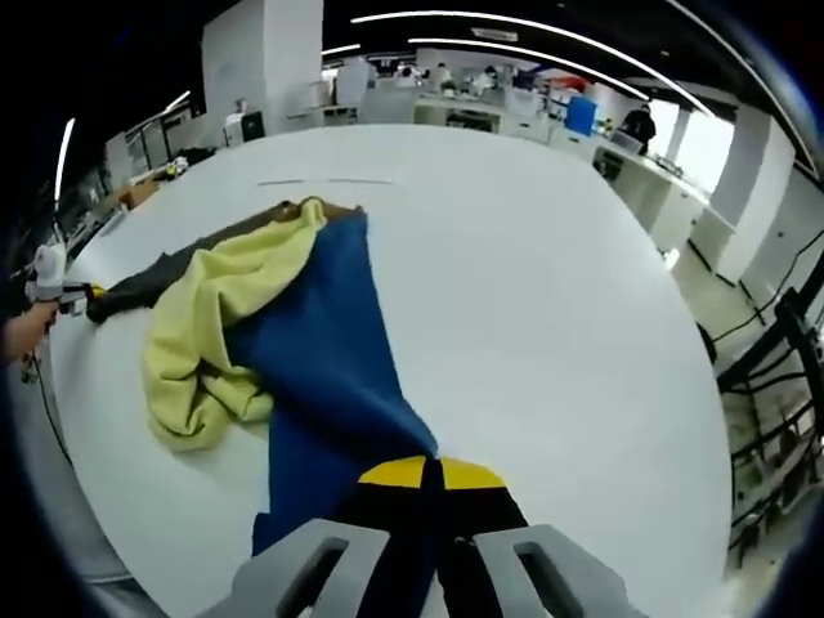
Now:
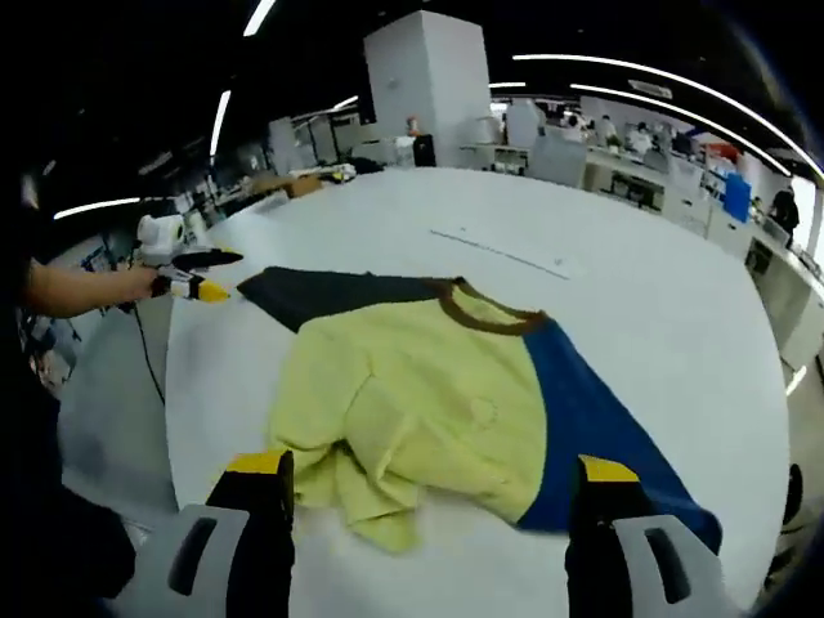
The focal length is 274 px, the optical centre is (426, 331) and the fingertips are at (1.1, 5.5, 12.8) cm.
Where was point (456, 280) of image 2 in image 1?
[282, 204]
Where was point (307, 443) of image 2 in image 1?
[181, 372]
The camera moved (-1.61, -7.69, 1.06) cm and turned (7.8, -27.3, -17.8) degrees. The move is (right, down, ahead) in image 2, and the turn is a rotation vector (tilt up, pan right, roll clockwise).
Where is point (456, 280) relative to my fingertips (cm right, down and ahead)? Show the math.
Same point in image 1: (282, 204)
Lens distortion: too large to triangulate
Depth by eye ≈ 35.5 cm
Right of the camera ≈ 4.0 cm
Down from the camera ≈ -6.8 cm
Offset = (right, down, depth) − fingertips = (4.0, -6.8, 35.5) − (1.1, 5.5, 12.8) = (2.9, -12.3, 22.7) cm
Between the fingers? no
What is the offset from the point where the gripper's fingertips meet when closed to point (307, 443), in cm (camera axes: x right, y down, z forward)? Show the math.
Same point in image 1: (181, 372)
Lens distortion: too large to triangulate
Depth by eye ≈ 17.1 cm
Right of the camera ≈ -8.5 cm
Down from the camera ≈ 8.0 cm
Offset = (right, down, depth) − fingertips = (-8.5, 8.0, 17.1) − (1.1, 5.5, 12.8) = (-9.6, 2.5, 4.3) cm
Between the fingers? no
